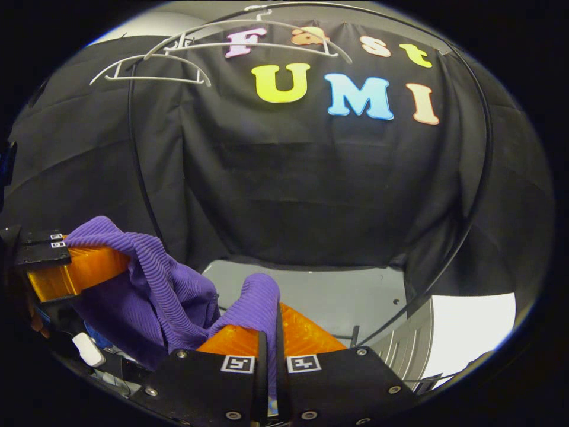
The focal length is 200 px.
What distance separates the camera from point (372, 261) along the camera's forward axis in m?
1.182

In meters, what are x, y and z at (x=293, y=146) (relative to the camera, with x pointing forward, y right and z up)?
(0.913, 0.048, 0.388)

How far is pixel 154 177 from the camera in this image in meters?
0.845

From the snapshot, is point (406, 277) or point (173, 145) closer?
point (173, 145)

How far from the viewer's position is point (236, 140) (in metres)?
0.940

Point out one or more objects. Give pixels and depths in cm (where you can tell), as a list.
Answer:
- black rail [489,136]
- purple knitted garment [157,290]: 10.6 cm

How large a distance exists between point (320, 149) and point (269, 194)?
38.4 cm

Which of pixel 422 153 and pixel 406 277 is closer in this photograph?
pixel 422 153

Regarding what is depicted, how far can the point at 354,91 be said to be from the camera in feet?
2.426

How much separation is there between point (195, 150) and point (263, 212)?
1.950 feet

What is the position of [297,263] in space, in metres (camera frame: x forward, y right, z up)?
(1.231, 0.093, -0.375)

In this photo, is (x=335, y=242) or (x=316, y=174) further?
(x=335, y=242)

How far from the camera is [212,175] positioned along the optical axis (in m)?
1.029

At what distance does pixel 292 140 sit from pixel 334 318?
44.05 inches

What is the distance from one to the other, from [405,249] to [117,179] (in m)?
1.773

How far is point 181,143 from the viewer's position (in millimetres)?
998

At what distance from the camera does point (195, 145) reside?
0.971 meters

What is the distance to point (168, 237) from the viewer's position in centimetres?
98.2
